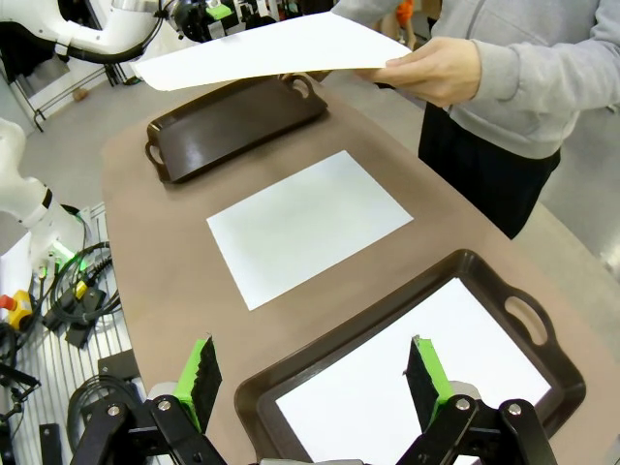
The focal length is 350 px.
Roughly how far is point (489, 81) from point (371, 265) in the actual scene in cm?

30.5 cm

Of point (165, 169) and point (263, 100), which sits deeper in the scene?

Point (263, 100)

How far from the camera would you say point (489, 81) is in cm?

32.6 cm

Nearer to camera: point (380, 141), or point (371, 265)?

Point (371, 265)

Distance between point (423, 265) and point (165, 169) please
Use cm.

56.2 cm

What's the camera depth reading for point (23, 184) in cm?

60.0 cm

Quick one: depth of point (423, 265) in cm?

49.8 cm

